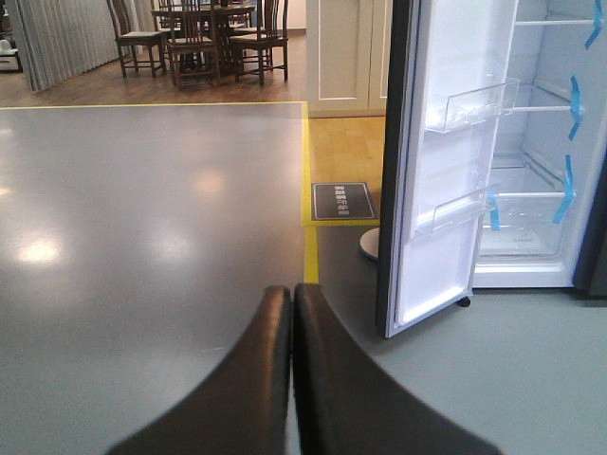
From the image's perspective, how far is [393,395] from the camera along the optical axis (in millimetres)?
73

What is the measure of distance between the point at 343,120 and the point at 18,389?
2817 millimetres

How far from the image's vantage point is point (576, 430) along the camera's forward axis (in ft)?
3.61

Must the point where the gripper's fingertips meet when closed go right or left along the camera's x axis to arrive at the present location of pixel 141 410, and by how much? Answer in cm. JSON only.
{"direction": "left", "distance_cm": 38.7}

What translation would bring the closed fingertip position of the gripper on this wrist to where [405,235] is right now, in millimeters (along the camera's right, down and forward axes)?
(283, 44, 1069)

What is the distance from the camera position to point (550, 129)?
5.310 ft

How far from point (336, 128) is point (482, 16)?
2.31 metres

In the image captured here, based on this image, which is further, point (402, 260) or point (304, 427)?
point (402, 260)

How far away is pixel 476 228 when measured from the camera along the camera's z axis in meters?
1.39

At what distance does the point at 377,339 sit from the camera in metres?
1.40

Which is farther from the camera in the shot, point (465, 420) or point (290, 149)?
point (290, 149)

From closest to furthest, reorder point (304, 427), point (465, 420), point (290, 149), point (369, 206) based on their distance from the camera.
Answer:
point (304, 427)
point (465, 420)
point (369, 206)
point (290, 149)

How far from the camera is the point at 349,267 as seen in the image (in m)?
1.75

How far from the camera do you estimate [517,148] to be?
183.5 cm

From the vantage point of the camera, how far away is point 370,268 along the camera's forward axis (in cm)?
174.5

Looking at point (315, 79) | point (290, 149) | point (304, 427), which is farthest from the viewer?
point (315, 79)

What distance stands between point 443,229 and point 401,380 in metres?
0.42

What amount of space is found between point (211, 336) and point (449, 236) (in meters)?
0.77

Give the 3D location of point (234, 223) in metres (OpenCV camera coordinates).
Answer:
(-0.265, 0.076, 2.118)

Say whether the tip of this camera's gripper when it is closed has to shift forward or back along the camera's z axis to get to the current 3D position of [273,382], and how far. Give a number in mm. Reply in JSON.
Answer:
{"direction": "back", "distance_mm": 45}

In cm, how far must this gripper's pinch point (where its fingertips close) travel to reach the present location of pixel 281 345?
3.2

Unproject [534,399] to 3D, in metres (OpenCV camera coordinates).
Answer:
(0.604, 0.485, 1.188)

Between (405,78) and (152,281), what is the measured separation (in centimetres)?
117.9

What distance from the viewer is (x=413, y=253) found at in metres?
1.25

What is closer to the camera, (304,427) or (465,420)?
(304,427)

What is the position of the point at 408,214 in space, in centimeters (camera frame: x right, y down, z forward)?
(28.4, 2.1, 116.3)

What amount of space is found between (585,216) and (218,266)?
4.106ft
